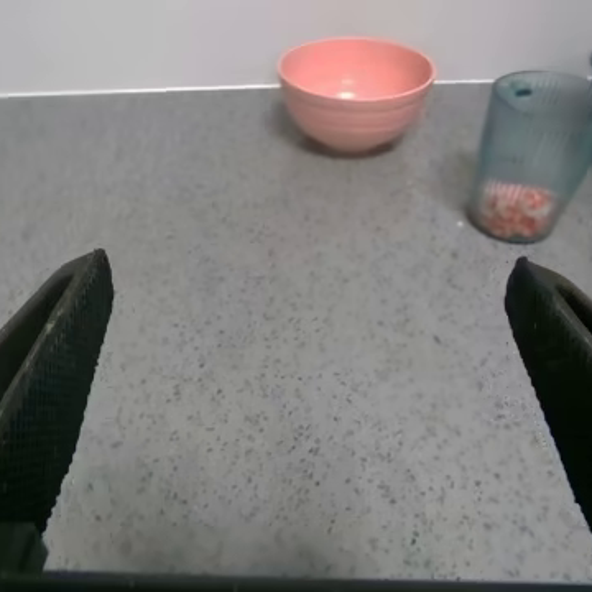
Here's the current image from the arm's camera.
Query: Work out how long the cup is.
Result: 5.0 in
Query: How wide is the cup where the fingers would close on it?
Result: 2.9 in
